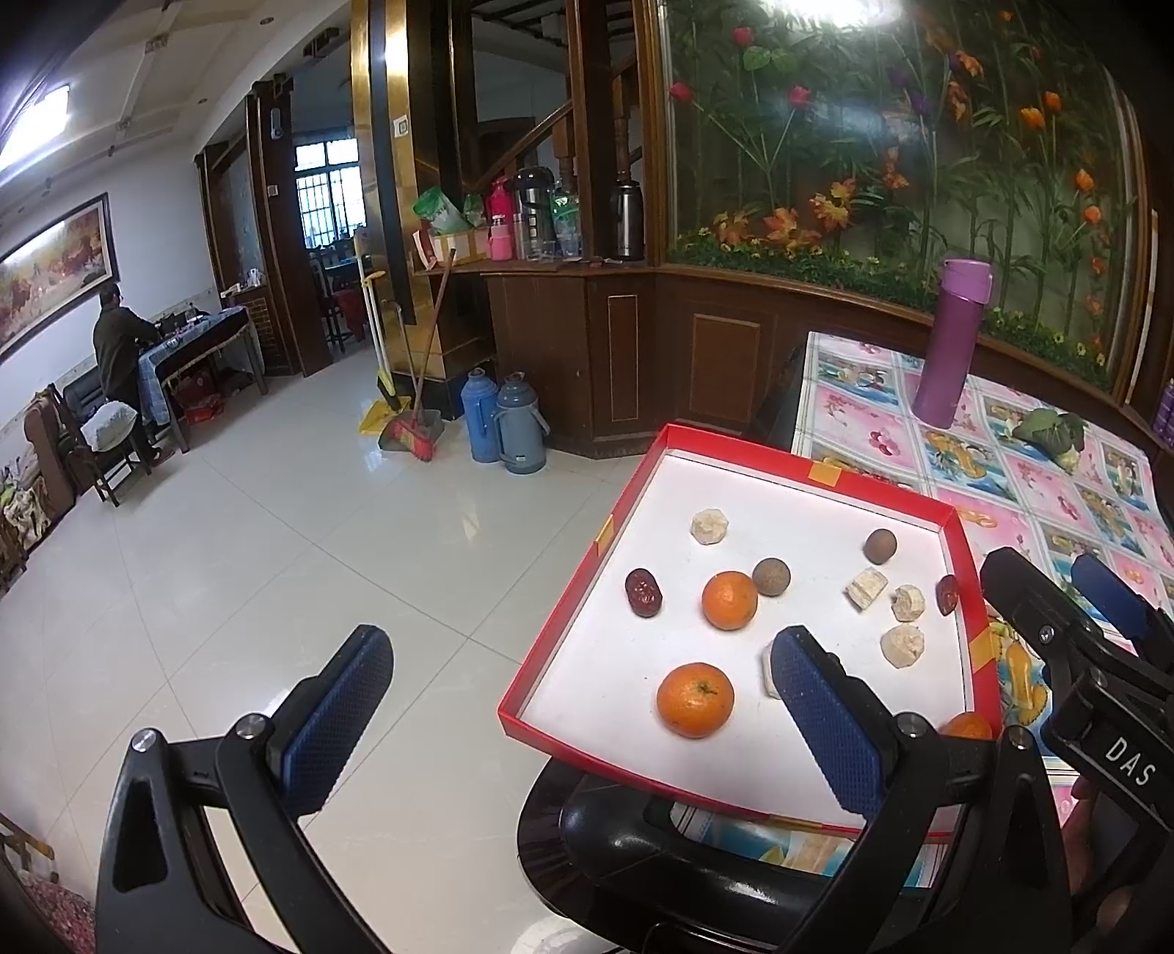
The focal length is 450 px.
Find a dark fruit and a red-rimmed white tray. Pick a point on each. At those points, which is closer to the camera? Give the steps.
Dark fruit: pixel (642, 588), depth ≈ 24.0 cm
Red-rimmed white tray: pixel (580, 700), depth ≈ 20.6 cm
Comparison: 20.6 < 24.0
Closer to the camera: red-rimmed white tray
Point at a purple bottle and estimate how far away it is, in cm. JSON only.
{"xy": [943, 359], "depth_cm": 39.7}
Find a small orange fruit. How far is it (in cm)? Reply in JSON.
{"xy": [695, 697], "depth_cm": 17.6}
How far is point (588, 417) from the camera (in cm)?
165.1
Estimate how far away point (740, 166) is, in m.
1.080
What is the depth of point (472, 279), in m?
1.869
